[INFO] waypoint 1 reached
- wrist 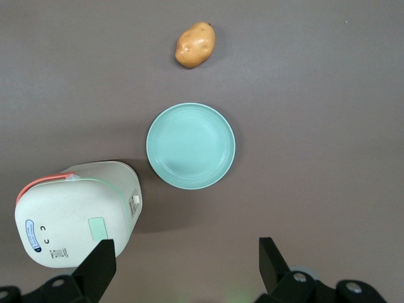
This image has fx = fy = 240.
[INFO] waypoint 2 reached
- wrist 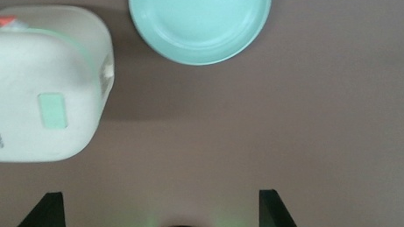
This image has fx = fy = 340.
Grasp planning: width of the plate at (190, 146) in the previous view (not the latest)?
About 20.1 cm.
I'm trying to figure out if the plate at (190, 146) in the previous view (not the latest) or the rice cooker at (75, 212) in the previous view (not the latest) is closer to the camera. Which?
Pretty sure it's the rice cooker.
